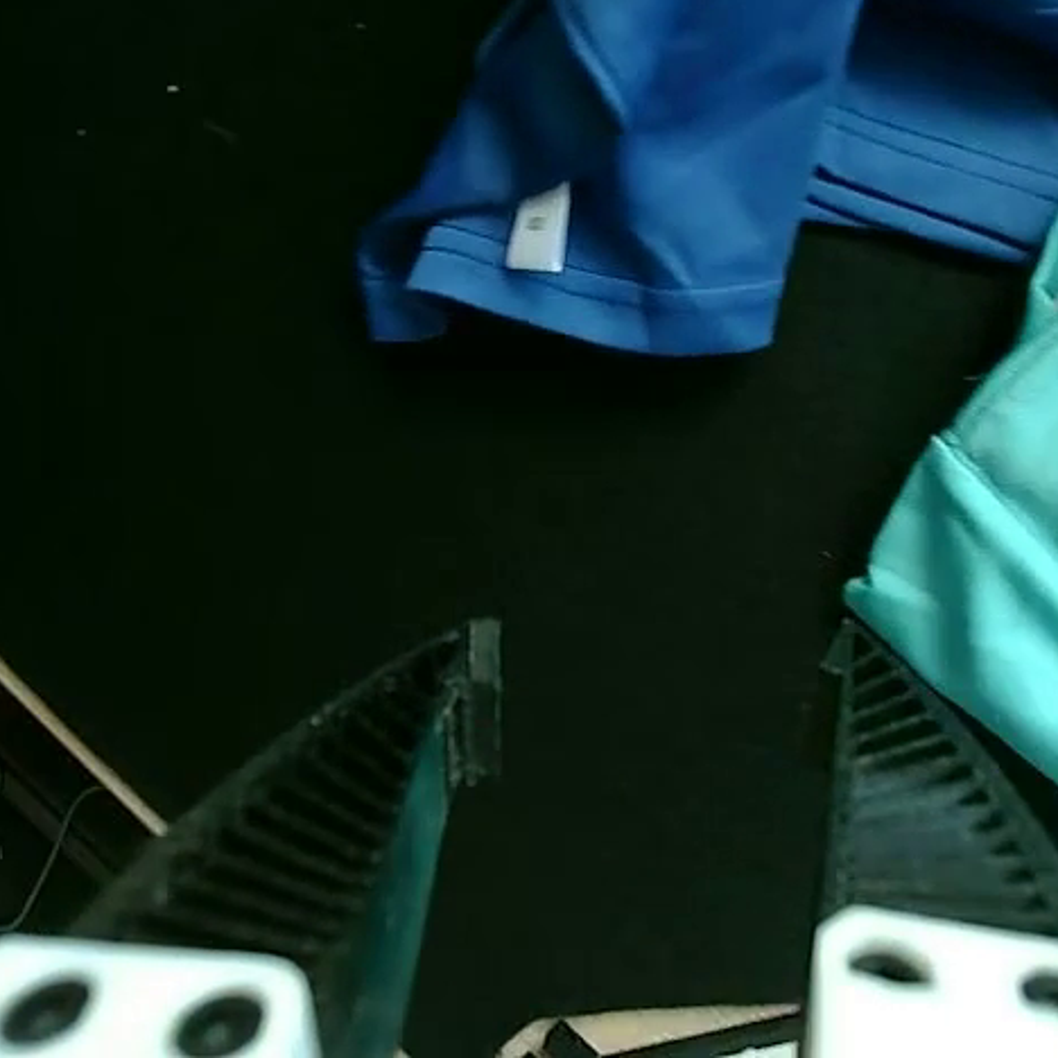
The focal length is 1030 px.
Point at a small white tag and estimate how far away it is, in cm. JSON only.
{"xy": [539, 231], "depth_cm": 23.2}
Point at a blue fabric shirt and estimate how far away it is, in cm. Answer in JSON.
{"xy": [708, 109], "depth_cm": 22.3}
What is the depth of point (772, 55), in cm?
21.8
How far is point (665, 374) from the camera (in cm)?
26.0
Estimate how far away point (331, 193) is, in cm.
26.8
